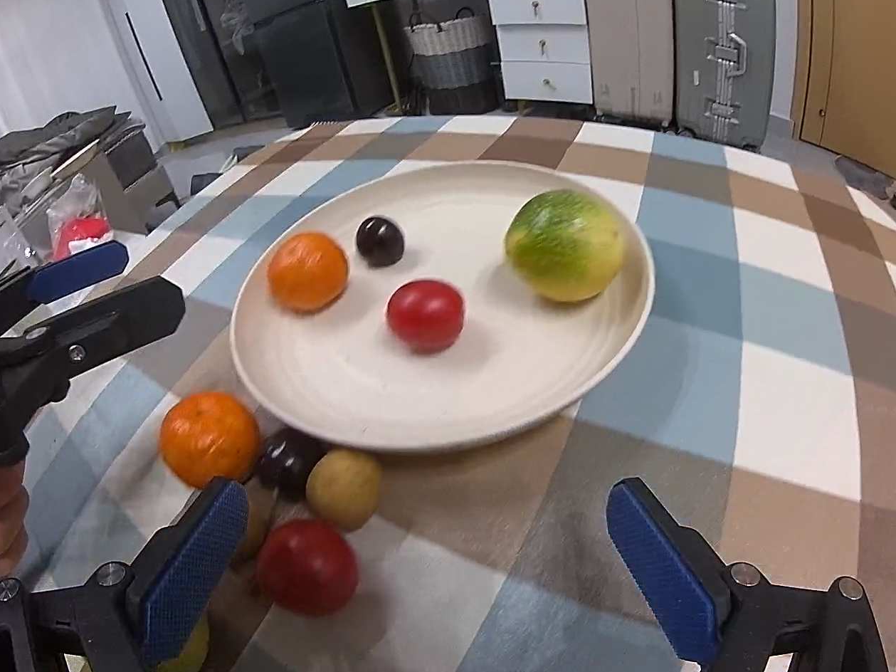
Physically, between the green fruit at (563, 239) and the dark cherry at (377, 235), the wider object is the green fruit.
If the robot picked up the green fruit at (563, 239), it would carry it to the red tomato at (306, 567) by moving it to the left in the frame.
To place the green fruit at (563, 239) at the dark cherry, the robot would have to move it horizontally to the left in the image.
